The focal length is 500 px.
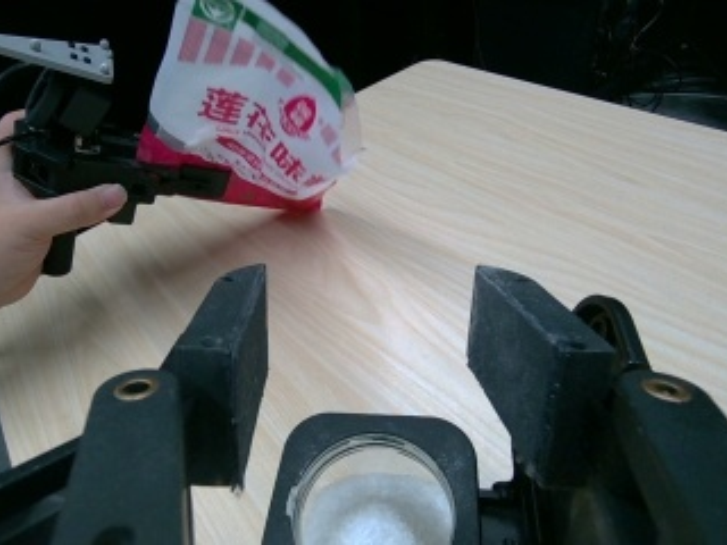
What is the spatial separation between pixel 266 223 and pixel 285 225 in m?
0.02

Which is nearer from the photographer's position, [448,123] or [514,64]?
[448,123]

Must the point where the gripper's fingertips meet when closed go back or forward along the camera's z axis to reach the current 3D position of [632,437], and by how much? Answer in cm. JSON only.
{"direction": "back", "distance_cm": 5.0}

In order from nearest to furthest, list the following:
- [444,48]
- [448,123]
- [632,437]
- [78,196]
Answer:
[632,437], [78,196], [448,123], [444,48]

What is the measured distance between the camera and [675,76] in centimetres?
172.0

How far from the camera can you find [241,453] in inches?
2.97

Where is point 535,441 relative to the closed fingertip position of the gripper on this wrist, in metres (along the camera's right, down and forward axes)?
(0.026, 0.020, -0.034)

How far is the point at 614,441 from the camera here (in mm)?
71

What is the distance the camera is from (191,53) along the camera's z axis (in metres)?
0.28

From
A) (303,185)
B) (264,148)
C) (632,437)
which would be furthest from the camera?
(303,185)

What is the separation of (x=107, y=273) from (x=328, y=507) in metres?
0.32

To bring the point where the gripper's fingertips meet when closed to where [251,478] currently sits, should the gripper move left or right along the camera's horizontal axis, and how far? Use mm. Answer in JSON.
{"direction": "left", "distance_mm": 64}

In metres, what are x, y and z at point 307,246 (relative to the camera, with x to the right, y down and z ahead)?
(-0.047, -0.022, 0.411)

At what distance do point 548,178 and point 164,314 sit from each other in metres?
0.34

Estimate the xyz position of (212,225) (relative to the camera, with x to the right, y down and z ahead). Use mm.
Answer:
(-141, -43, 450)

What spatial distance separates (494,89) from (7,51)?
0.48m

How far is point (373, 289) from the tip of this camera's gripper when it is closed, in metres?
0.25

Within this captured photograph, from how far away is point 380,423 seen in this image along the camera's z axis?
0.641ft

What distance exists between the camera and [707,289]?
0.33m

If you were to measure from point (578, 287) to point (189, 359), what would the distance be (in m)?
0.32

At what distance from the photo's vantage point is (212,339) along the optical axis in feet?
0.24

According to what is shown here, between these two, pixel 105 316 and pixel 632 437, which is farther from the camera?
pixel 105 316

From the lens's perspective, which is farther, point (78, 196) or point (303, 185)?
point (303, 185)

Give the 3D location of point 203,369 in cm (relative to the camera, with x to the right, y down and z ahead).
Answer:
(-2.3, 1.4, 7.0)

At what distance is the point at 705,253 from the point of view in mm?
354

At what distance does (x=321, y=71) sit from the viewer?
315mm

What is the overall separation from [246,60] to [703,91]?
182.9 centimetres
